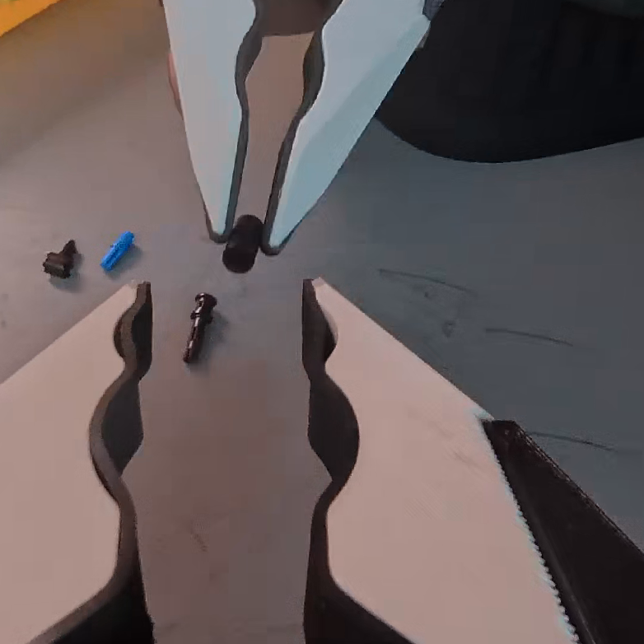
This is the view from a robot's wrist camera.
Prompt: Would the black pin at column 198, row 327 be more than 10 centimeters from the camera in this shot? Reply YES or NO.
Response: YES

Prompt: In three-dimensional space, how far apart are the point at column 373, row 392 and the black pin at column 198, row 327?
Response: 11.6 centimeters

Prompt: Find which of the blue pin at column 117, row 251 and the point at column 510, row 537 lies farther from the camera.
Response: the blue pin at column 117, row 251

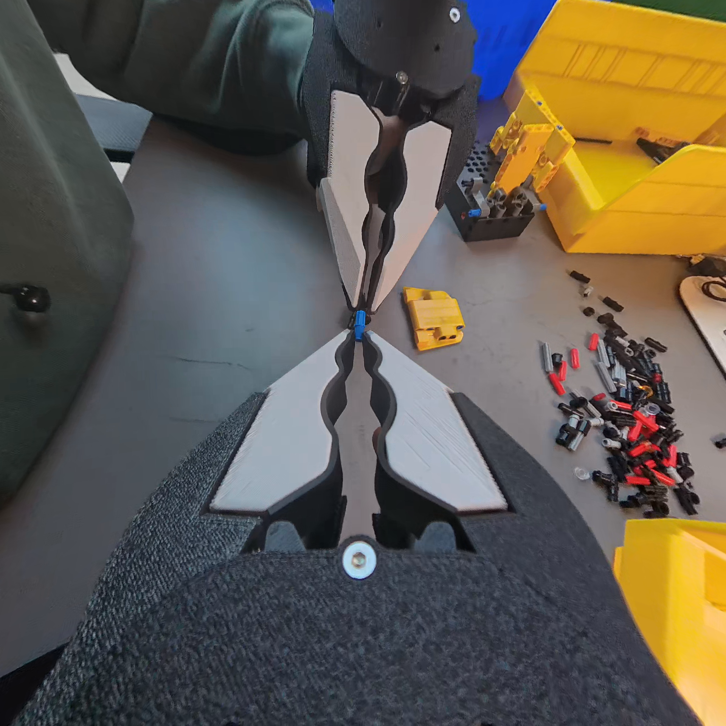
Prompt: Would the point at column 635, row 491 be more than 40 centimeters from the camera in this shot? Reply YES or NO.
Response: NO

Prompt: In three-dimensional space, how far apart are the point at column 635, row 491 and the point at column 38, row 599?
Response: 32.8 centimeters

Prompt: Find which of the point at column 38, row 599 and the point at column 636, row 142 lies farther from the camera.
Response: the point at column 636, row 142

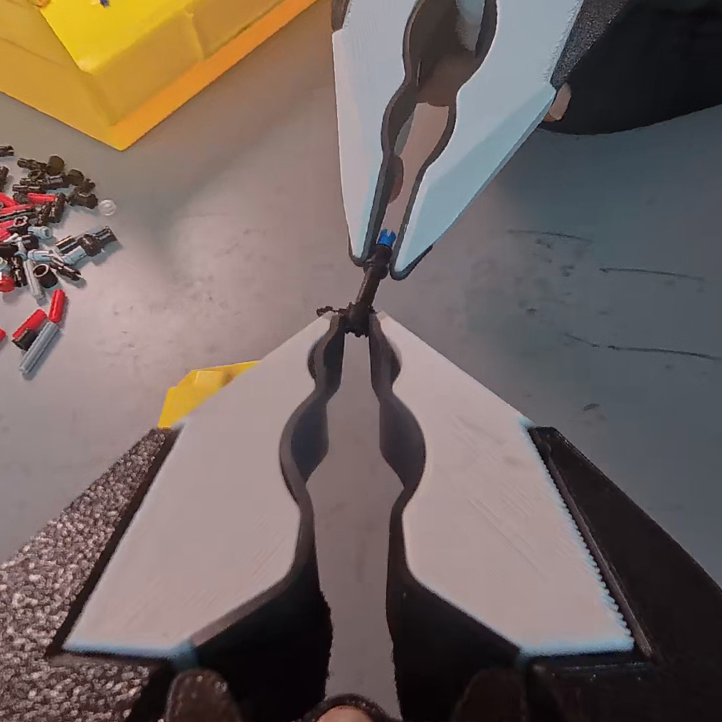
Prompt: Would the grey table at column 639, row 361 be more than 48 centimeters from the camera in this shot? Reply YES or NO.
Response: NO

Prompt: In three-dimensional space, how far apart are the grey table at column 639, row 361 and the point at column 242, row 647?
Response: 18.3 centimeters

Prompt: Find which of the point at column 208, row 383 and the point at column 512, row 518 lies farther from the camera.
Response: the point at column 208, row 383

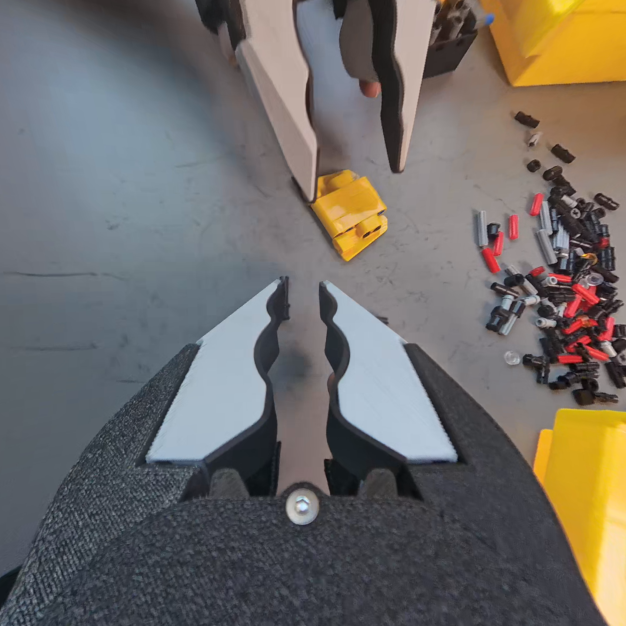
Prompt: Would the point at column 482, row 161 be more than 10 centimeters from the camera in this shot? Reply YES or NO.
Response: YES

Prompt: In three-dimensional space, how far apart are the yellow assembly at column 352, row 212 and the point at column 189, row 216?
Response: 9.2 centimeters

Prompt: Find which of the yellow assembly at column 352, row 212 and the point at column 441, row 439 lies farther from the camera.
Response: the yellow assembly at column 352, row 212

